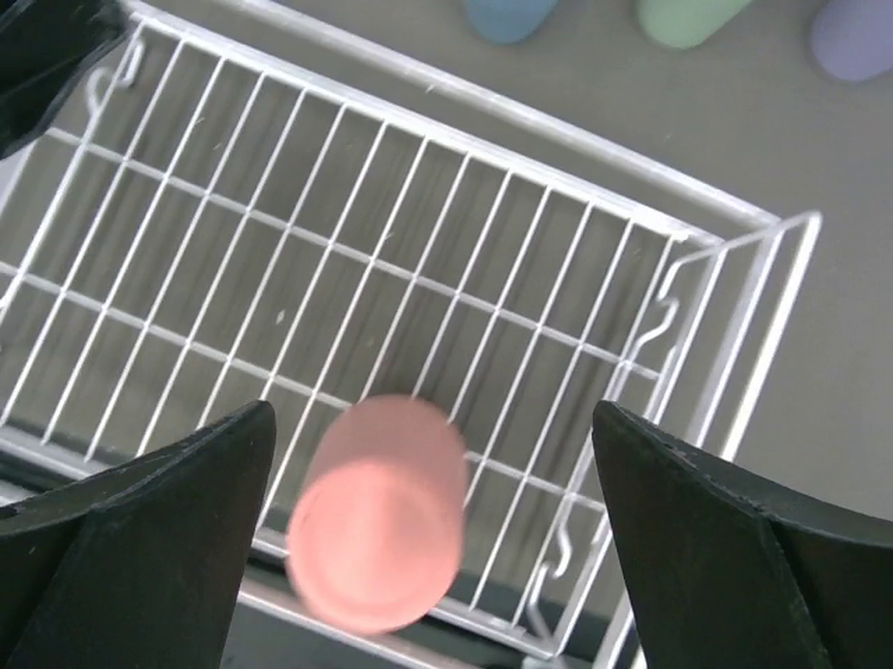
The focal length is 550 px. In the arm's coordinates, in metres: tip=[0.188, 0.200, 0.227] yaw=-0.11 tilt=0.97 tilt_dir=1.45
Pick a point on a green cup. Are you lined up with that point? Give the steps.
Green cup: pixel (677, 24)
Spot straight below the gripper: (427, 401)
Error right in the image: about 0.160 m
Error up in the image: about 0.247 m
Image right, in the arm's axes = (cos(yaw), sin(yaw)) = (cos(-0.11), sin(-0.11)) = (0.994, -0.110)
Image up, in the arm's axes = (-sin(yaw), cos(yaw)) = (0.110, 0.994)
Move = error right * image right + error up * image up = 0.160 * (0.994, -0.110) + 0.247 * (0.110, 0.994) = (0.186, 0.228) m
New position = tip + move = (0.188, 0.200) + (0.186, 0.228) = (0.374, 0.428) m
Distance to move = sqrt(0.186^2 + 0.228^2) = 0.294 m
Lined up (within 0.02 m)? 0.294 >= 0.02, so no
